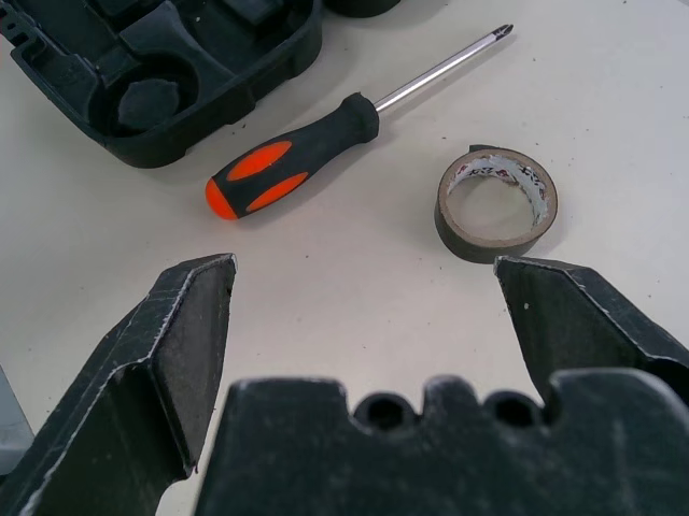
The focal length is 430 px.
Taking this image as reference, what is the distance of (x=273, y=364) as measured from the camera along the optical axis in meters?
0.188

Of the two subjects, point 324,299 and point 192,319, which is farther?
point 324,299

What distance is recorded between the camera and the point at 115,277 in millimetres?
209

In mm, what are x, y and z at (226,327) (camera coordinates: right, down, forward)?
(-26, 16, 96)

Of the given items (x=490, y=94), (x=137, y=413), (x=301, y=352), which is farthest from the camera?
(x=490, y=94)

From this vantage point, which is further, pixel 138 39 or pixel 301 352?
pixel 138 39

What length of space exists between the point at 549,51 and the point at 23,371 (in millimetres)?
314

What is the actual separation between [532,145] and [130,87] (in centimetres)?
21.4

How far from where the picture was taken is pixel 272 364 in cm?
18.8

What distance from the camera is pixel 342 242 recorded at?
0.682ft

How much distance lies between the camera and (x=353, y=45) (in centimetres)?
24.9

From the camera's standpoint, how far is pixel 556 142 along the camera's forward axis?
0.712 ft

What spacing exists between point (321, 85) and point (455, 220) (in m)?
0.109

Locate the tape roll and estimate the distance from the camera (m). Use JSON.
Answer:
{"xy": [495, 205], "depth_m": 0.207}

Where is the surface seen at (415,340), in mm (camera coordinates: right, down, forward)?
(31, 37, 187)

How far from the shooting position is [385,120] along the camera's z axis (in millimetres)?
230

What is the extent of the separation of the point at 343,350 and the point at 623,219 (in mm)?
142

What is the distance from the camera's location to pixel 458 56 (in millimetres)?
239
